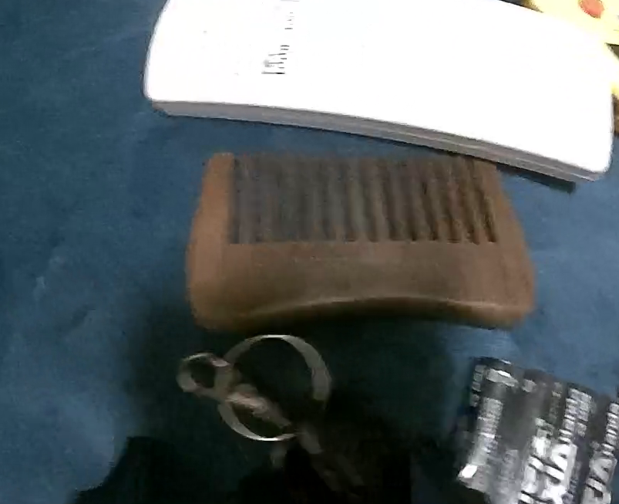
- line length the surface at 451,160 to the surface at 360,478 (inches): 3.4
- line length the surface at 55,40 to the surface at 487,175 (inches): 6.0
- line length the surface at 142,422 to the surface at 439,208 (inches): 3.6
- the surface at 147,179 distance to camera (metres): 0.127
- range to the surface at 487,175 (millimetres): 123
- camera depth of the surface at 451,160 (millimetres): 127
